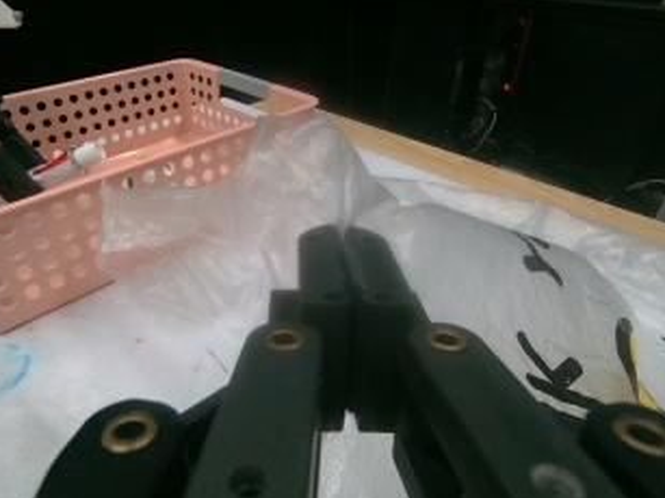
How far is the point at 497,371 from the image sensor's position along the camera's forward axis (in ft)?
0.219

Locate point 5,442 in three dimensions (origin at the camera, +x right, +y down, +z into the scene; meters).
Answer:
(-0.160, 0.095, 0.218)

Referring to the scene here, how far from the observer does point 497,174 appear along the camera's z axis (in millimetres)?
505

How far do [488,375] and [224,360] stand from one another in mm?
221

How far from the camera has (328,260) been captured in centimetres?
9.6

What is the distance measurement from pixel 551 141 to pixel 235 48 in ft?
3.926

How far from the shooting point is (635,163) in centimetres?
155.7

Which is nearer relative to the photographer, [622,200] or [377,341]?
[377,341]

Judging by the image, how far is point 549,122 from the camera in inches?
70.66

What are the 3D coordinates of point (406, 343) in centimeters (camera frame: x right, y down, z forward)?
(1.1, 1.5, 7.4)

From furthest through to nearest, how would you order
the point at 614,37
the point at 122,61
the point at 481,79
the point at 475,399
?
1. the point at 481,79
2. the point at 614,37
3. the point at 122,61
4. the point at 475,399

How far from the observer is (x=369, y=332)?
7.8 cm

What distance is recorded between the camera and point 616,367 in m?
0.257

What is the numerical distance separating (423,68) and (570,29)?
55.1cm

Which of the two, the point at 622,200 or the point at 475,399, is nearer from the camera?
the point at 475,399

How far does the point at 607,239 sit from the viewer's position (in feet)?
1.141

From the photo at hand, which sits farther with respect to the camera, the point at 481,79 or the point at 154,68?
the point at 481,79

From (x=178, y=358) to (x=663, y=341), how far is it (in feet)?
0.913

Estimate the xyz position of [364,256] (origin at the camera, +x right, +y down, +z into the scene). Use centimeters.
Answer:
(0.6, 0.2, 9.6)

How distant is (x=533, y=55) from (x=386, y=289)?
6.549 ft

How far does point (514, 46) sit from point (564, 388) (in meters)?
1.885

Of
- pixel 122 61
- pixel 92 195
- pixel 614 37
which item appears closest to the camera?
pixel 92 195

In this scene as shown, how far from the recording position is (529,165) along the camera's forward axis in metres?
1.830
